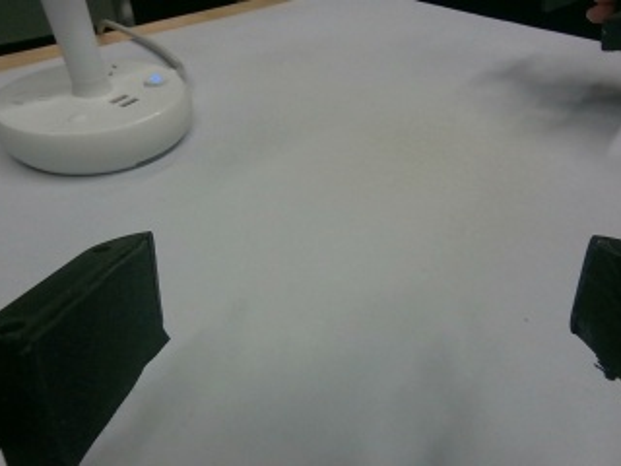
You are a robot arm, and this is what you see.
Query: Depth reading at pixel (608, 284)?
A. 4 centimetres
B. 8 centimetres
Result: B.
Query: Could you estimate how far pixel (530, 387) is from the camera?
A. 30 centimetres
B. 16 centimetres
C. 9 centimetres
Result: B.
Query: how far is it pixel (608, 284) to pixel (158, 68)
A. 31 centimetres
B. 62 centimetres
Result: A.
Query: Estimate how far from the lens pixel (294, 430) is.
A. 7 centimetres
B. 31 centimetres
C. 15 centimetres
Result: C.
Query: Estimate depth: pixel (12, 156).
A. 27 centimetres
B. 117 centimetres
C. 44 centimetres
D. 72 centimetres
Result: A.
